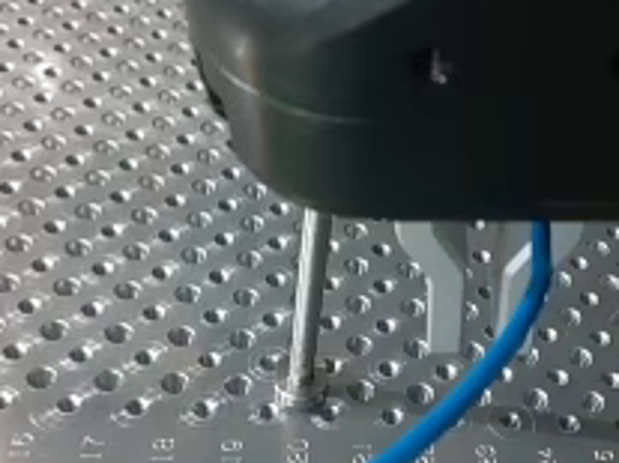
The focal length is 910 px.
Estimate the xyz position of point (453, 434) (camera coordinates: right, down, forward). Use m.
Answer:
(0.046, 0.065, 0.286)

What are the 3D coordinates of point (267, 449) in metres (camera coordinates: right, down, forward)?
(-0.013, 0.067, 0.277)

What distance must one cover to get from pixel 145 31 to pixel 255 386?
0.727 ft

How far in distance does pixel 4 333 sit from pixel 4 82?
0.475ft

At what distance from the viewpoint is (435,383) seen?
30.1cm

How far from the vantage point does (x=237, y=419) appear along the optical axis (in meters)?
0.285

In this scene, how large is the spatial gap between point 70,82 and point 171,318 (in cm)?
14.8

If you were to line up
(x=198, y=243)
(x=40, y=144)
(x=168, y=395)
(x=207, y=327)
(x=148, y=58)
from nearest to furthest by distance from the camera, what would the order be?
(x=168, y=395), (x=207, y=327), (x=198, y=243), (x=40, y=144), (x=148, y=58)

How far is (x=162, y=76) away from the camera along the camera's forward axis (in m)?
0.425

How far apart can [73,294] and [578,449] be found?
0.583ft

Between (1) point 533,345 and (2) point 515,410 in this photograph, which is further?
(1) point 533,345

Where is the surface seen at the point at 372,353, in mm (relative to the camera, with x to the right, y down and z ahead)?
(21, 42, 309)

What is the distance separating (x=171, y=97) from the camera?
1.367ft

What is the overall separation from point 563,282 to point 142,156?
0.176m

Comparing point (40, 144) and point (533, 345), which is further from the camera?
point (40, 144)

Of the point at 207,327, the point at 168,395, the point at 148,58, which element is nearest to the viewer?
the point at 168,395

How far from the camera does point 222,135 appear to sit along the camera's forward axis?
39.5 cm

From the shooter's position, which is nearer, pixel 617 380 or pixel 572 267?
pixel 617 380

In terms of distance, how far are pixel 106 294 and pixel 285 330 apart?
0.205 feet

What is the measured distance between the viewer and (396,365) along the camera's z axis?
30.7 centimetres

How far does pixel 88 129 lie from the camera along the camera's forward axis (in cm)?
39.2

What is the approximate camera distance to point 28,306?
1.042 ft

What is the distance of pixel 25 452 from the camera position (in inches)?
10.70
